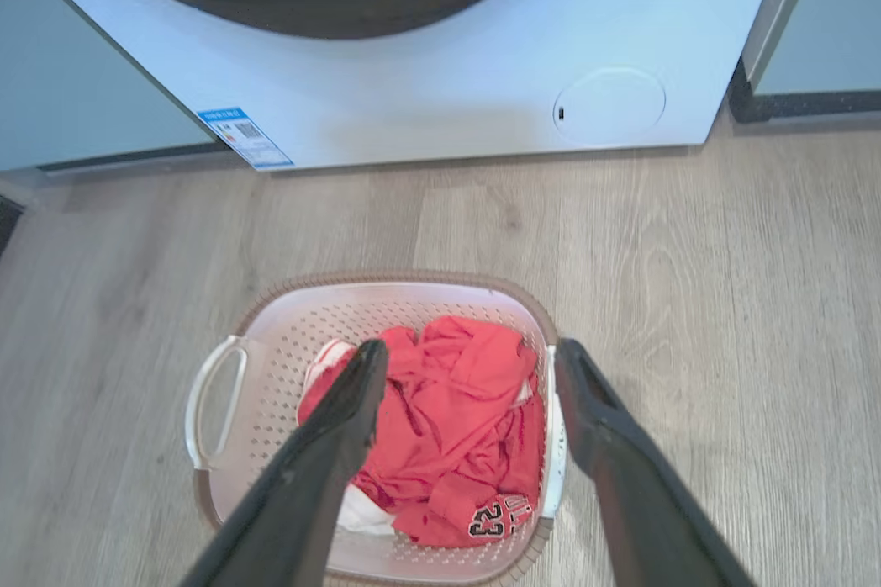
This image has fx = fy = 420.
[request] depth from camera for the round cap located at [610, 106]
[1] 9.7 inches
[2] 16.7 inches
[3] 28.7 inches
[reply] [2] 16.7 inches
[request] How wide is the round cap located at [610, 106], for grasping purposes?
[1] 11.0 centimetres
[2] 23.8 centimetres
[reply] [1] 11.0 centimetres
